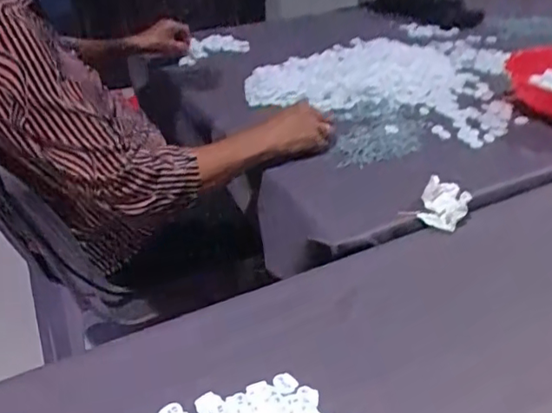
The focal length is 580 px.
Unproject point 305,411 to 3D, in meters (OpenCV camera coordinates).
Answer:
(0.024, 0.172, 0.482)

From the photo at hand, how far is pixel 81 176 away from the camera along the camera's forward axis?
681mm

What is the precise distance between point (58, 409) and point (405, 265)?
38.5 cm

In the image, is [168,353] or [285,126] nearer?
[168,353]

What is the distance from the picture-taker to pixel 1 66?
23.87 inches

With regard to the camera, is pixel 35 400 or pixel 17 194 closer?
pixel 35 400

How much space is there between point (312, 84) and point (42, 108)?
1.496ft

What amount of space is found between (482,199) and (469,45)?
56.8 centimetres

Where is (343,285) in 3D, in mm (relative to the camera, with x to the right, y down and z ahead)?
(74, 88, 636)

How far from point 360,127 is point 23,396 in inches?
23.12

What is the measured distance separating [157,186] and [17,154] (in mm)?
173

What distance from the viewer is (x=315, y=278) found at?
0.637 metres

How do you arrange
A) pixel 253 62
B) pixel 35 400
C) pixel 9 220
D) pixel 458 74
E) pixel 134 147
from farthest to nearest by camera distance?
pixel 253 62
pixel 458 74
pixel 9 220
pixel 134 147
pixel 35 400

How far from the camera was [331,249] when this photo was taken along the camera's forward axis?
69.7 centimetres

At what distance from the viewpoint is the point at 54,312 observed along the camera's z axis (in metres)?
0.961

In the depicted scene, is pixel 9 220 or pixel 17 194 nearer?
pixel 17 194

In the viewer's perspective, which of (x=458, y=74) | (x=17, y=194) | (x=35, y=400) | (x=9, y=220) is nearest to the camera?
(x=35, y=400)

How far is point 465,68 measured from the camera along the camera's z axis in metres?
1.058

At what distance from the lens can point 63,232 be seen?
82.7 centimetres

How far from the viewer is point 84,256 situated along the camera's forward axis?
2.806 ft

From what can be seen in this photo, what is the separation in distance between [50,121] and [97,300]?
0.325 metres

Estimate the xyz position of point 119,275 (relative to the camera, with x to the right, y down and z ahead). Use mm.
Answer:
(-244, 107, 896)

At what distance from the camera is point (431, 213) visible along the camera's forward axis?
70.1 cm
